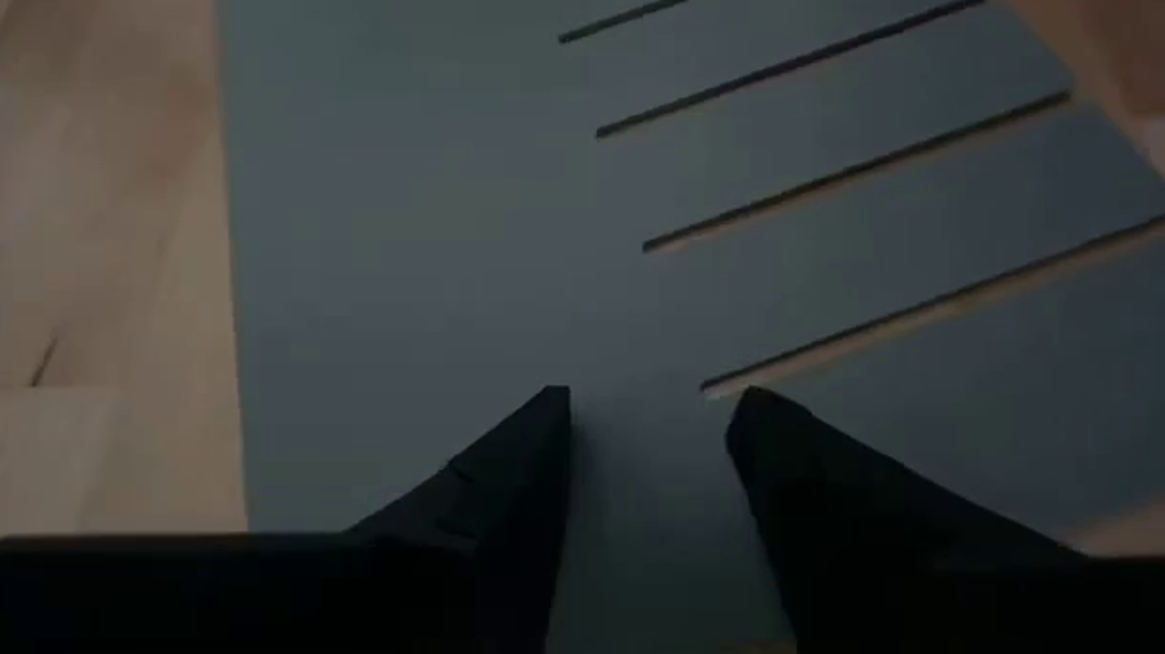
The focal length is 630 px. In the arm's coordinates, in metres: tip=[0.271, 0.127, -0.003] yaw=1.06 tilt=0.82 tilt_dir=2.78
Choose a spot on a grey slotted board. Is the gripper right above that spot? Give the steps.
Grey slotted board: pixel (450, 282)
Where the gripper would land: (661, 422)
Offset right in the picture ≈ -0.042 m
Offset up in the picture ≈ 0.030 m
Picture right, in the arm's axes = (cos(yaw), sin(yaw)) = (cos(1.06), sin(1.06)) = (0.489, 0.872)
Picture up, in the arm's axes = (-sin(yaw), cos(yaw)) = (-0.872, 0.489)
Move = offset right × picture right + offset up × picture up = -0.042 × (0.489, 0.872) + 0.030 × (-0.872, 0.489) = (-0.047, -0.022) m
Target = tip + move = (0.271, 0.127) + (-0.047, -0.022) = (0.224, 0.105) m
Length of the move = √((-0.047)² + (-0.022)²) = 0.052 m
Lined up (within 0.02 m)? 0.052 ≥ 0.02, so no
